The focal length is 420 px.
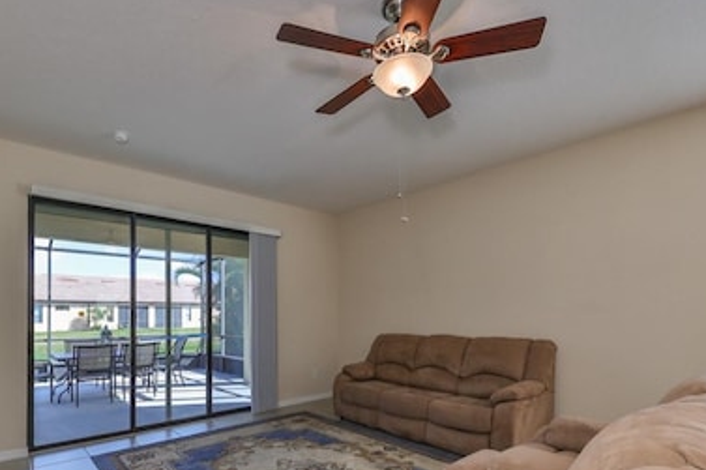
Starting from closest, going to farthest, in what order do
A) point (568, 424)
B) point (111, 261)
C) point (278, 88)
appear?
point (568, 424), point (278, 88), point (111, 261)

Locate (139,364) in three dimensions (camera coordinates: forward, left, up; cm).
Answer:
(474, 265, -162)

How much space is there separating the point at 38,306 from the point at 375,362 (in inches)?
141

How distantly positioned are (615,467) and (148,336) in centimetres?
476

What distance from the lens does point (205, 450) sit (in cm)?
327

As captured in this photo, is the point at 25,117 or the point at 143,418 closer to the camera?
the point at 25,117

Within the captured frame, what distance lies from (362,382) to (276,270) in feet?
6.02

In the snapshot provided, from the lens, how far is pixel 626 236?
3616 mm

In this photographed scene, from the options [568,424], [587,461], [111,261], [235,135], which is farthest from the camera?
[111,261]

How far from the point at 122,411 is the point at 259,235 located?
8.59 ft

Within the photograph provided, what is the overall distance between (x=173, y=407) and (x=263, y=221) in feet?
8.42

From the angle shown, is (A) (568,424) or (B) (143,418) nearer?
(A) (568,424)

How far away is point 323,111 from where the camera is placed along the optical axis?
2667 mm

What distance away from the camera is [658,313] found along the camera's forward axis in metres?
3.35

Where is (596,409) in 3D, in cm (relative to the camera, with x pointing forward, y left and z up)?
(353, -207, -153)

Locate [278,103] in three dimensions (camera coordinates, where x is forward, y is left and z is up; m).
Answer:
(3.11, 0.56, 0.89)

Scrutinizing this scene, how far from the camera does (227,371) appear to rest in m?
5.37

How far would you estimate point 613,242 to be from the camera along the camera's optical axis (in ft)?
12.1

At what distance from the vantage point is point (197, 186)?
15.6 feet

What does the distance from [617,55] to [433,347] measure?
115 inches

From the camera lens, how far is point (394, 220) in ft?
18.0

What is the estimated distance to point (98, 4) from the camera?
2.14 m
